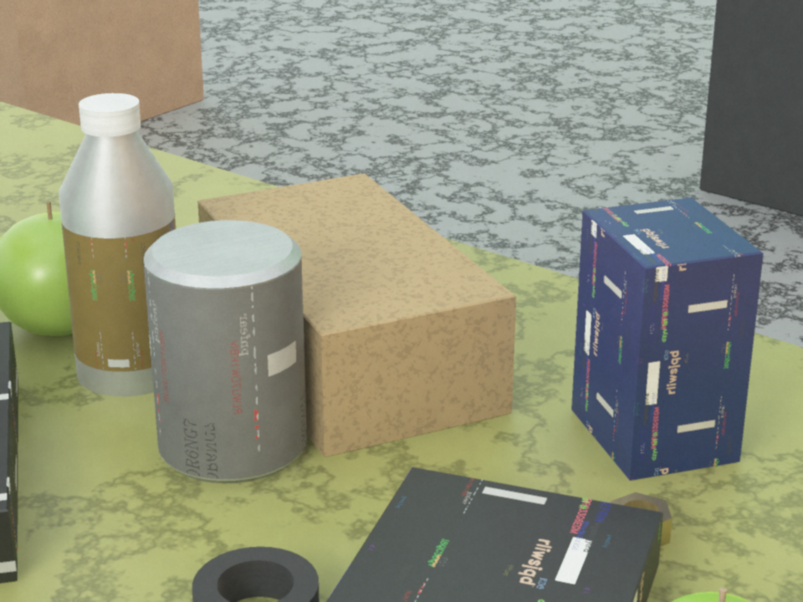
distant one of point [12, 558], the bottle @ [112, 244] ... bottle @ [112, 244]
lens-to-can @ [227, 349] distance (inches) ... 27.9
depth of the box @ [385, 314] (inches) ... 29.7
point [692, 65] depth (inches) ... 153.5
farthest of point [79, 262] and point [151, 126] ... point [151, 126]
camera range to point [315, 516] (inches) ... 28.3
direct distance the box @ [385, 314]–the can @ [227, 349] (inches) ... 3.4
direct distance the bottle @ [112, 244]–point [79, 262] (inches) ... 0.9
